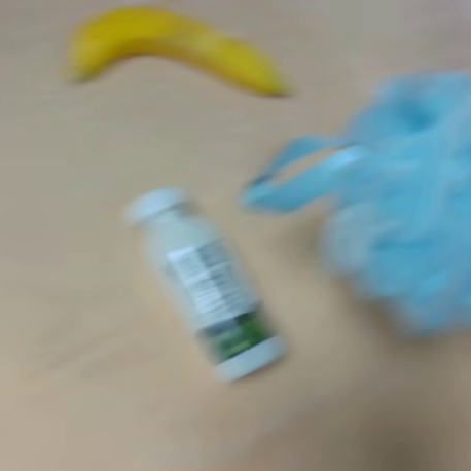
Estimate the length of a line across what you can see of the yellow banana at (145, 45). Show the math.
Physical size ≈ 16.3 cm
Edge pixels: (70, 40), (264, 55)
Size in pixels = √((264 − 70)² + (55 − 40)²) = 195 px
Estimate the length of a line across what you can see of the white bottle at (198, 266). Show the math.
Physical size ≈ 15.5 cm
Edge pixels: (153, 191), (259, 368)
Size in pixels = √((259 − 153)² + (368 − 191)²) = 206 px
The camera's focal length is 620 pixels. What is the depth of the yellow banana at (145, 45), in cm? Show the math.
Distance from the camera = focal length × physical size ÷ size in pixels = 620 × 16.3 ÷ 195 = 51.8 cm
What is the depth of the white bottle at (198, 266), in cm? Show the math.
Distance from the camera = focal length × physical size ÷ size in pixels = 620 × 15.5 ÷ 206 = 46.7 cm
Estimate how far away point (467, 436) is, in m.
0.487
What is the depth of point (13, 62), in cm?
49.4
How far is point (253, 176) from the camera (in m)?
0.514
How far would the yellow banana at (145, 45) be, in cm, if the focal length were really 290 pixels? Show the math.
Distance from the camera = focal length × physical size ÷ size in pixels = 290 × 16.3 ÷ 195 = 24.2 cm
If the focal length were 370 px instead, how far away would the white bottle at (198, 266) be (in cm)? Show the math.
Distance from the camera = focal length × physical size ÷ size in pixels = 370 × 15.5 ÷ 206 = 27.8 cm
